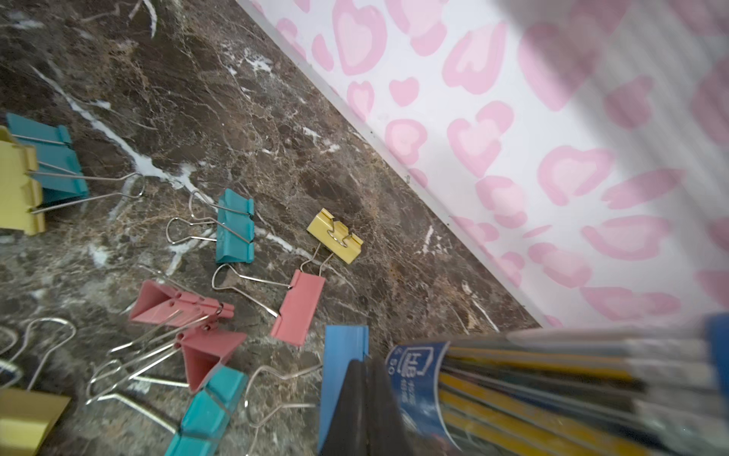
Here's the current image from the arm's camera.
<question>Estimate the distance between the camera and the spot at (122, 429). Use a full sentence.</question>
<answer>From the look of it, the spot at (122, 429) is 14.4 centimeters from the camera.</answer>
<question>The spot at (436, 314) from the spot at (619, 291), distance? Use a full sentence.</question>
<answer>A string stretched from the spot at (436, 314) to the spot at (619, 291) would measure 22.8 centimeters.</answer>
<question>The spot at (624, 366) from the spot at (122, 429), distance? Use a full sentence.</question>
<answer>Measured in 3D, the distance from the spot at (624, 366) to the spot at (122, 429) is 24.6 centimeters.</answer>
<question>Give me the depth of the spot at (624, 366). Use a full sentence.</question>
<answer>From the lens, the spot at (624, 366) is about 9.4 centimeters away.</answer>
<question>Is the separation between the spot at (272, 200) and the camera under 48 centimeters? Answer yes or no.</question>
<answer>yes</answer>
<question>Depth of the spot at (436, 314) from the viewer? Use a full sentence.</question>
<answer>The camera sees the spot at (436, 314) at a depth of 27.2 centimeters.</answer>
